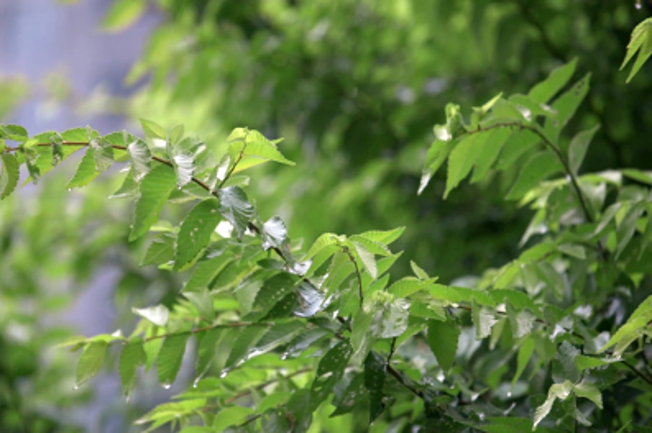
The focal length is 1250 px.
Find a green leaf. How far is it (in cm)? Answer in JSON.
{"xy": [151, 200], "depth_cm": 70.7}
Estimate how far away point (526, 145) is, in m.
0.886
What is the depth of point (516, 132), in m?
0.876
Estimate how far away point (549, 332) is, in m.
0.767
